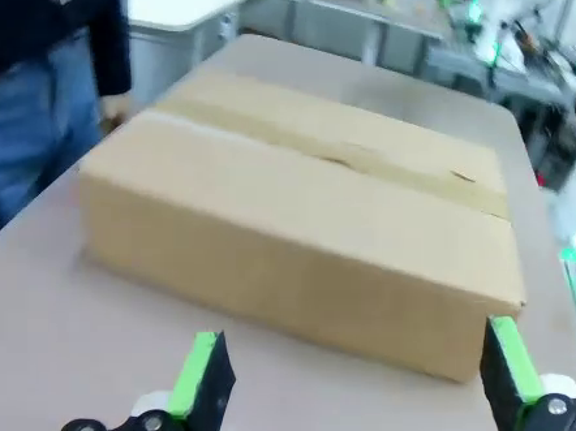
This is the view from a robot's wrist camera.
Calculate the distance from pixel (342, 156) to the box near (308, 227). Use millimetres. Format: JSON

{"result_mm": 109}

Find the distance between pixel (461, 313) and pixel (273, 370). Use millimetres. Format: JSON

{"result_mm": 150}

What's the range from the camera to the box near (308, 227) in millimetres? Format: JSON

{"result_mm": 338}

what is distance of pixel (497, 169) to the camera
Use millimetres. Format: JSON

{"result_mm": 449}

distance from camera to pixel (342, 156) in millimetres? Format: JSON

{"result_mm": 421}

